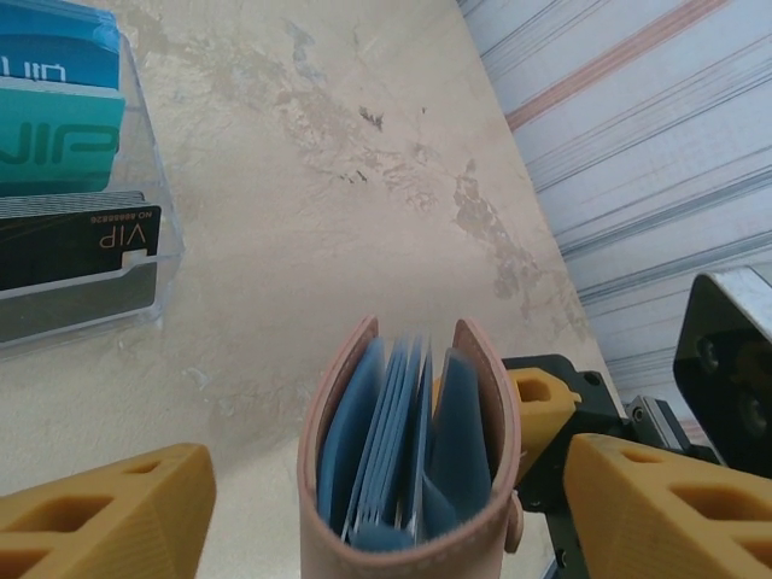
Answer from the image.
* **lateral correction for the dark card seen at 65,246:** Left
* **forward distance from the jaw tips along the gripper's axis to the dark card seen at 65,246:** 10.1 cm
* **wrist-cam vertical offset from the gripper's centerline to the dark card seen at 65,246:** Up by 0.6 cm
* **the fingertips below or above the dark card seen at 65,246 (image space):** Below
